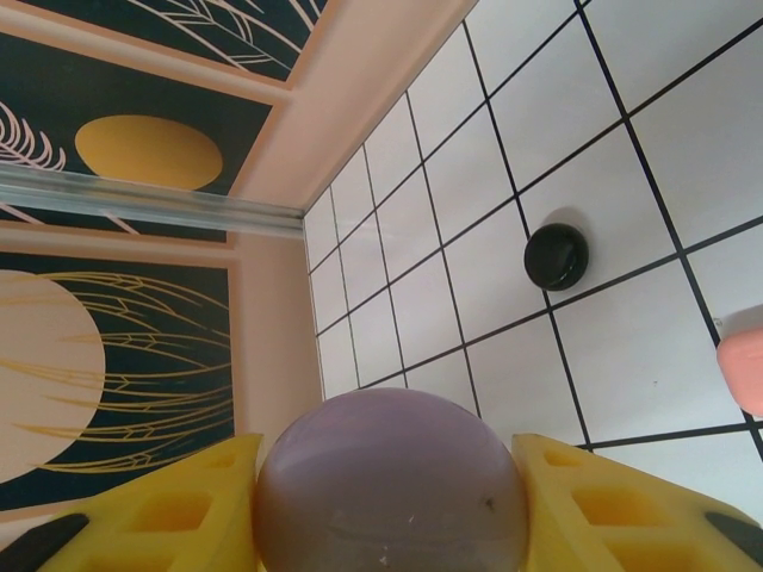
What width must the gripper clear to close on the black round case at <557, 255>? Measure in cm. 4.6
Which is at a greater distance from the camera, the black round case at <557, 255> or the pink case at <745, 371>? black round case
